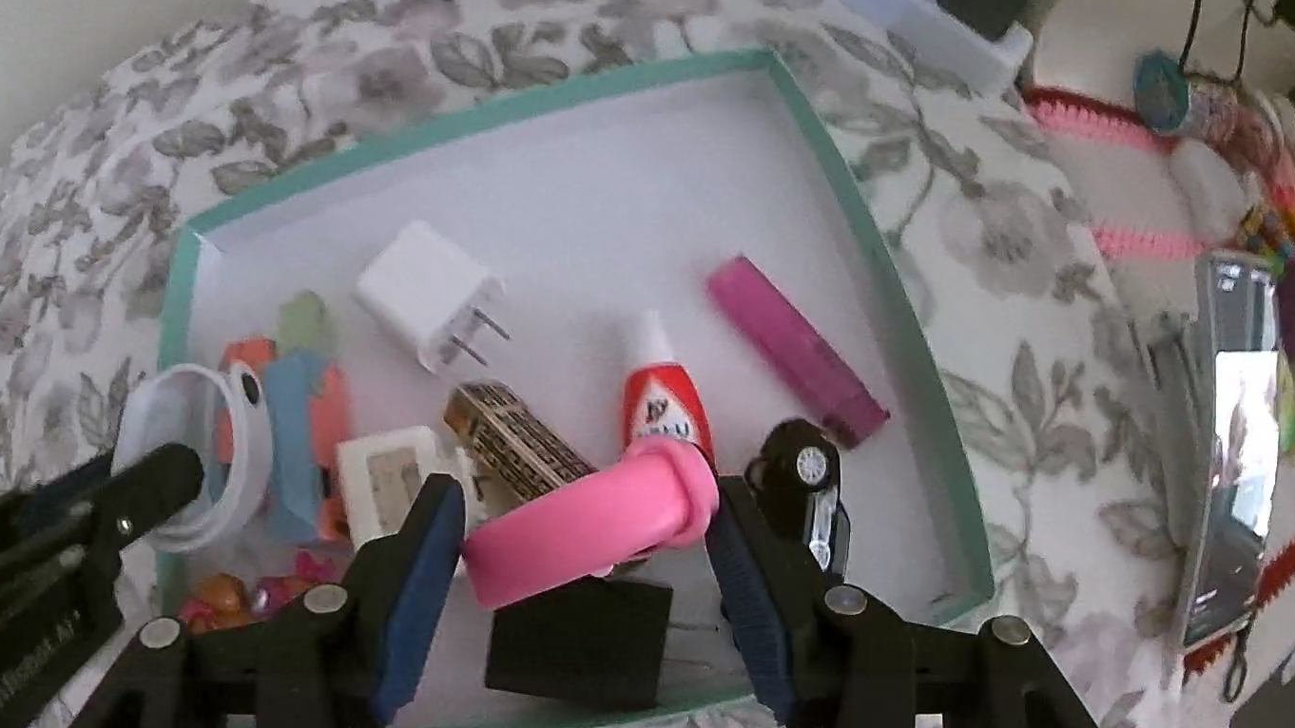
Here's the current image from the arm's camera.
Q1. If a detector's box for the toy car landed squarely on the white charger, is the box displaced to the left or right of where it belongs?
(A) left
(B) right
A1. (A)

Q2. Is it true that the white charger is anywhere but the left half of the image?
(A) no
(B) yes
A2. (A)

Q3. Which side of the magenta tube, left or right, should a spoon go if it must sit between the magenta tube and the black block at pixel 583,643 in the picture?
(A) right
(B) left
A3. (B)

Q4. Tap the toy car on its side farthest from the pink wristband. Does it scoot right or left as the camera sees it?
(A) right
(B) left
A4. (B)

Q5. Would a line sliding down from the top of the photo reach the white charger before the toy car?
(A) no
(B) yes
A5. (B)

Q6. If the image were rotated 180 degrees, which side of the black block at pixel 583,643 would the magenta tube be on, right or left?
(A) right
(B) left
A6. (B)

